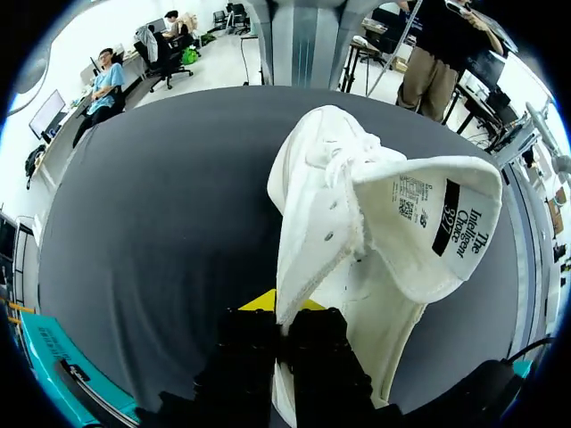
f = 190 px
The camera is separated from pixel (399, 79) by 186.1 centimeters.
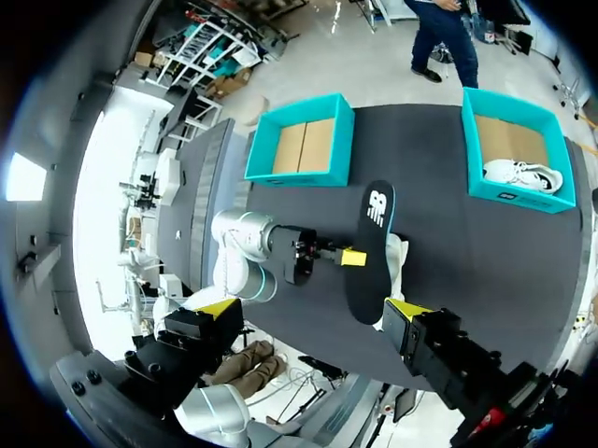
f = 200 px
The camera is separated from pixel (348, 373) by 98.9 centimeters.
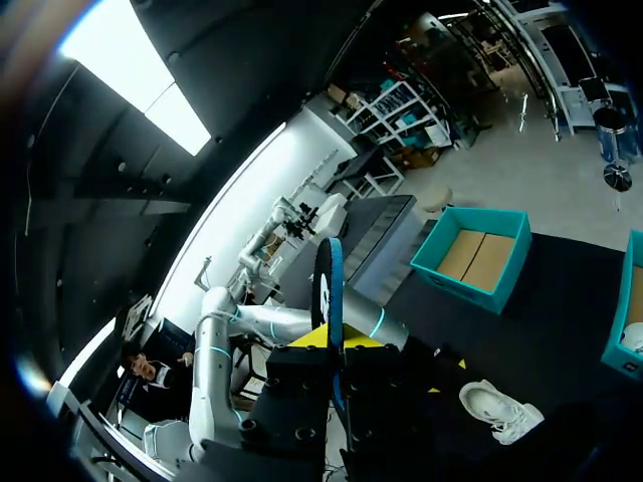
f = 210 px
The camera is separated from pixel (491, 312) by 50.5 centimeters.
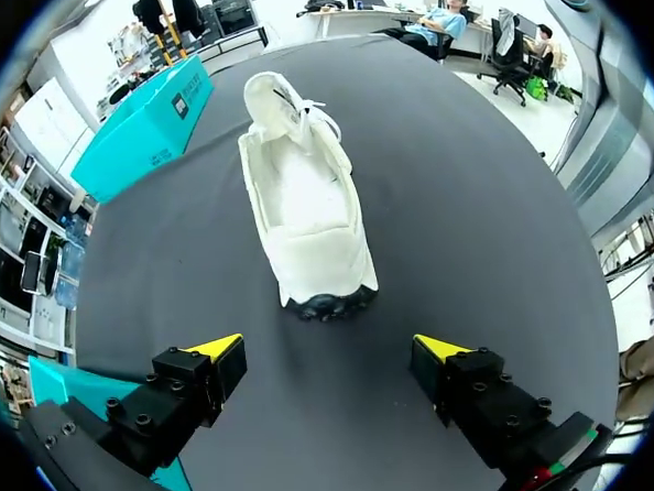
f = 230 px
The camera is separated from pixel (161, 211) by 30.6 centimeters.
